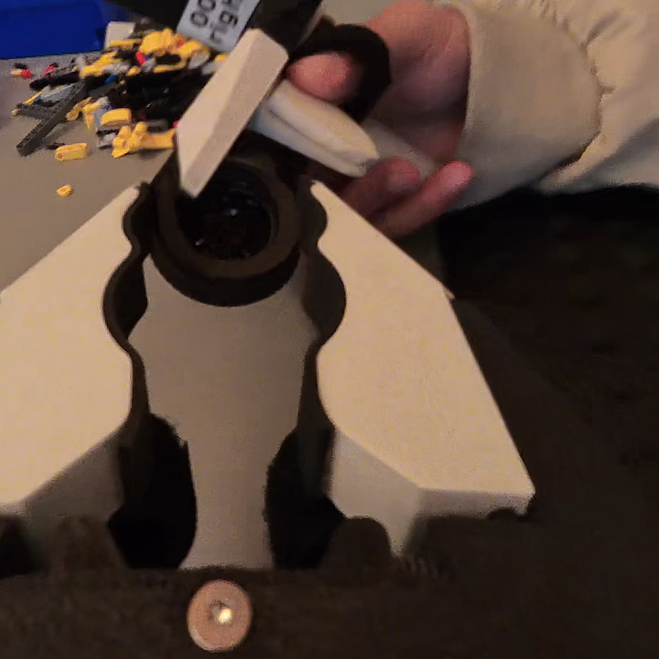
Operator: How far is it from the spot at (436, 304) over to the spot at (207, 512) in centimetres?
Robot: about 14 cm
Operator: Report the depth value at the spot at (207, 512). [centimetres]
Robot: about 20 cm
Operator: What is the Euclidean distance between the spot at (323, 531) and the spot at (68, 506) in centimetres?
Robot: about 14 cm
Operator: Is the spot at (68, 506) farther from the camera than the spot at (436, 304)? Answer yes or no.
Robot: no
